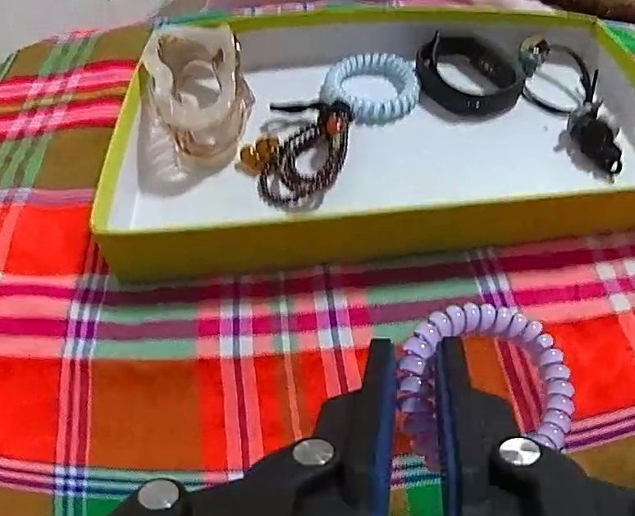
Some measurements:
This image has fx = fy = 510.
Q: Find the depth of the spot at 395,297. (Unit: meters) No need to be exact. Leave out the unit.
A: 0.19
Q: Does the camera see the spot at 586,76 from a shorter distance than the spot at 632,397?
A: No
Q: Between the spot at 395,297 and the spot at 408,403, what's the distance? (Unit: meters) No need to be exact. Leave out the unit.
A: 0.08
Q: Can you tell how far the spot at 91,169 is from the camera? (Unit: meters) No need to be exact. Leave out the unit.
A: 0.24
